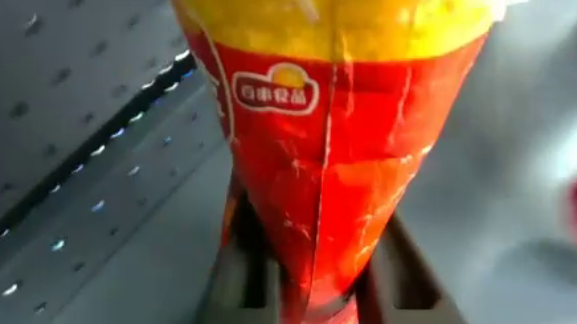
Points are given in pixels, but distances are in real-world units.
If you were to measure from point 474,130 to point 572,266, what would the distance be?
0.11 metres

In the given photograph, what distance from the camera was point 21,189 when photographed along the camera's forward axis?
182 millimetres

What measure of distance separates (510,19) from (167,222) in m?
0.35

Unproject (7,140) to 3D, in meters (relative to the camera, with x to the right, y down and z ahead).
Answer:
(-0.111, -0.008, 0.171)

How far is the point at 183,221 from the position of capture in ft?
0.83

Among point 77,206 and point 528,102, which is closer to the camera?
point 77,206

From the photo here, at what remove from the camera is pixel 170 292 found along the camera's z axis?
225mm

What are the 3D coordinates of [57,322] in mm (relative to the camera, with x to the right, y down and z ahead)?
(-115, 80, 210)

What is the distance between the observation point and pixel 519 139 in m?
0.30

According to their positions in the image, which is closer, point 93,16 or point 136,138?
point 93,16

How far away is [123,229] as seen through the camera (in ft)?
0.77

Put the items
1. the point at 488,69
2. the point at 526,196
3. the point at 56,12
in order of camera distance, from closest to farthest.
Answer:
the point at 56,12 < the point at 526,196 < the point at 488,69

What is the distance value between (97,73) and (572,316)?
254 millimetres

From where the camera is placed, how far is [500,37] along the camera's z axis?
386 mm

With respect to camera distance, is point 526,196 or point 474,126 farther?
point 474,126

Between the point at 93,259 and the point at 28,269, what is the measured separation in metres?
0.03

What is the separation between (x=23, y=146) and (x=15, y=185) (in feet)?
0.06

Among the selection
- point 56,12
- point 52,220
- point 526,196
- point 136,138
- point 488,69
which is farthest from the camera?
point 488,69

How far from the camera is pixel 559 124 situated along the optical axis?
0.31 meters

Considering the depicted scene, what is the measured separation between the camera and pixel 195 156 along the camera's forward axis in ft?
0.87

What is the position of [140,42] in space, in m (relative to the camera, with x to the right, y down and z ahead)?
(-0.072, -0.058, 0.216)

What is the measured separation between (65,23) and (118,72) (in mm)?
34

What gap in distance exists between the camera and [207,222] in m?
0.26
